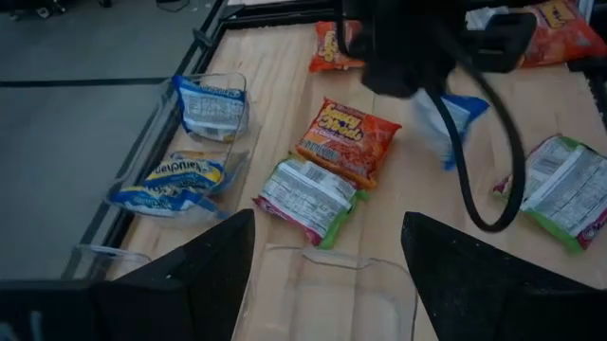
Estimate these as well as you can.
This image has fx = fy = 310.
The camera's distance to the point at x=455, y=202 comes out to 44 cm.
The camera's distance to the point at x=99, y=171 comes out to 203 cm.
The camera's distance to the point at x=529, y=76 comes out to 53 cm.
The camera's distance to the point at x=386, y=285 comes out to 40 cm.
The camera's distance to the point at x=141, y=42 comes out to 281 cm.
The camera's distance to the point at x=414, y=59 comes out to 24 cm.
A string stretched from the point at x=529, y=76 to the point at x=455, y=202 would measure 29 cm.
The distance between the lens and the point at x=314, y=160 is 49 cm.
